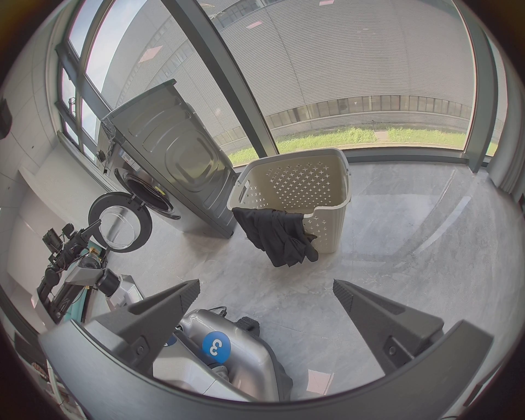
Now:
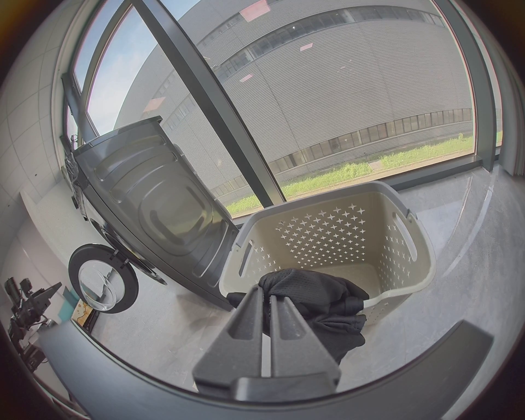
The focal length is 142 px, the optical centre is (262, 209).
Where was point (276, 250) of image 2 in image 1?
[265, 190]
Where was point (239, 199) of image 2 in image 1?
[238, 150]
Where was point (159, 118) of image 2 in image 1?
[173, 81]
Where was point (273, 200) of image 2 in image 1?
[267, 153]
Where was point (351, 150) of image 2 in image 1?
[339, 119]
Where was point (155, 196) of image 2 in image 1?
[176, 147]
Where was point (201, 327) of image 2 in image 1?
[205, 253]
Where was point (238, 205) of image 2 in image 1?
[236, 156]
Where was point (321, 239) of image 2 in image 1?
[298, 185]
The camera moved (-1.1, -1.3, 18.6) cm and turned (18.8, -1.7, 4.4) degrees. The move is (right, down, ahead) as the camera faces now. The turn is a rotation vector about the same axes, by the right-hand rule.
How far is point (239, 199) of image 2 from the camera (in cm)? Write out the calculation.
Match in image 1: (238, 150)
Lens distortion: small
Corrected for the turn = (238, 150) rotated by (-18.8, 1.7, -4.4) degrees = (242, 201)
Disparity in x = 242 - 239 = 3 px, too small to triangulate
Depth by eye ≈ 98.2 cm
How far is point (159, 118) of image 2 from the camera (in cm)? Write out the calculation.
Match in image 1: (173, 81)
Lens distortion: too large to triangulate
Depth by eye ≈ 45.2 cm
